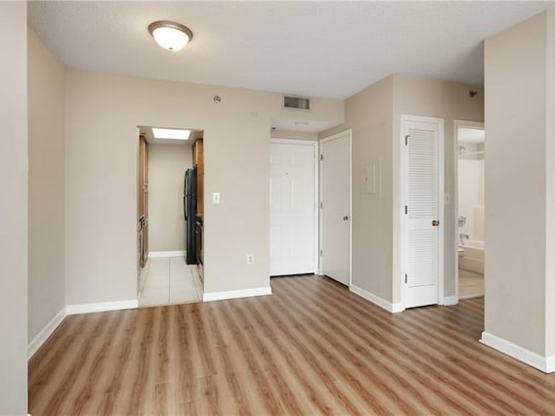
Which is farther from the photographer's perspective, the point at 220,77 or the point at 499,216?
the point at 220,77

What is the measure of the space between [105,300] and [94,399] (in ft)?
5.46

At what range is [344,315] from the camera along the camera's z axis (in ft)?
10.8

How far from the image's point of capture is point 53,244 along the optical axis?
293 cm

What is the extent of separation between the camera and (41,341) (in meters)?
2.61

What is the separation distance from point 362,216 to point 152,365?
2.73 metres

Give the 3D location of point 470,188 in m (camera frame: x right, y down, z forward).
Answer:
(4.04, -0.40, 6.71)

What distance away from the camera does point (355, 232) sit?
4.06 m

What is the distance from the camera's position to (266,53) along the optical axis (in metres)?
2.87

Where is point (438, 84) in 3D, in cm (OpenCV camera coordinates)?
(178, -137, 356)

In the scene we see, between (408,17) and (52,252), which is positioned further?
(52,252)

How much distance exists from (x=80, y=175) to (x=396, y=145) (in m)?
3.30

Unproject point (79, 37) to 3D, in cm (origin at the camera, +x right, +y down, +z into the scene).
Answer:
(-161, -138, 257)

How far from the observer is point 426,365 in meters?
2.32

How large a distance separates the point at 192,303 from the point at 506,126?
3442 millimetres

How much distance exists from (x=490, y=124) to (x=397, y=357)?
2014mm

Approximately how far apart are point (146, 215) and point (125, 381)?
404cm

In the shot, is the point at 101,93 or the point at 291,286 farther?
the point at 291,286

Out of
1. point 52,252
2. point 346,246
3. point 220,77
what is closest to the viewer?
point 52,252

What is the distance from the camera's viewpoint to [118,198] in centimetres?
340

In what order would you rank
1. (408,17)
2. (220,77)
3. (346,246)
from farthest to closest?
(346,246)
(220,77)
(408,17)

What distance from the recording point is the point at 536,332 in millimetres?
2297

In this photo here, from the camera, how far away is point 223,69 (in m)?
3.25
